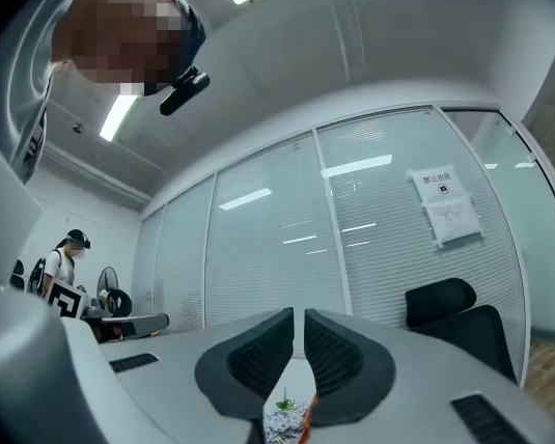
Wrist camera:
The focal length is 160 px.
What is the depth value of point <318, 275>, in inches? Around 33.6 in
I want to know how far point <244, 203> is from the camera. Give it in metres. Around 1.353 m
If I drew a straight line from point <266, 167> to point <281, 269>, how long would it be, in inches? Around 36.0 in
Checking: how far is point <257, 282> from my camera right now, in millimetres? Around 1024 mm
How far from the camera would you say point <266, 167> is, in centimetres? Around 139.9 cm
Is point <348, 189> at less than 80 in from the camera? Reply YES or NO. YES
